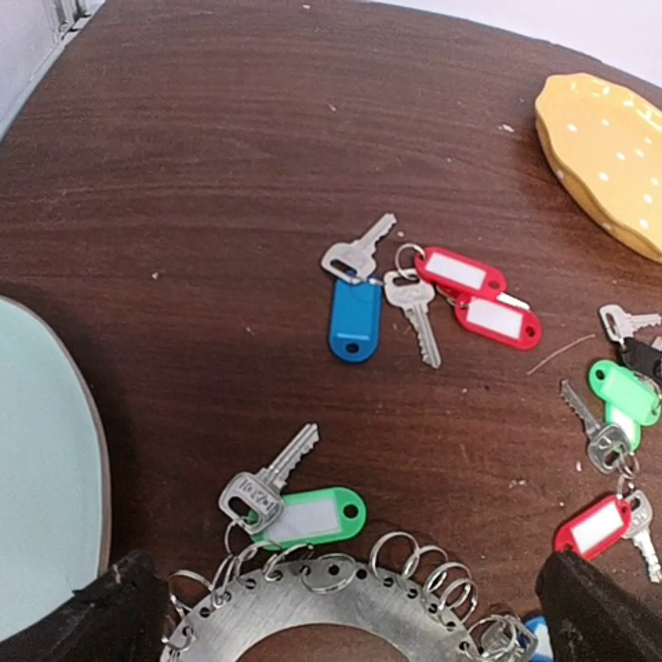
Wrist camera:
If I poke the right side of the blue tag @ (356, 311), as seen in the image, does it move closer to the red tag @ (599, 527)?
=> no
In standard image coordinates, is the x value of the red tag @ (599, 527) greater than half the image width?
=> yes
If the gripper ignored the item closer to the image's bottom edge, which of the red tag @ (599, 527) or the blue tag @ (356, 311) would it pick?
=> the blue tag
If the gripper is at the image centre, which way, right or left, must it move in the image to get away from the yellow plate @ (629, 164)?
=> left
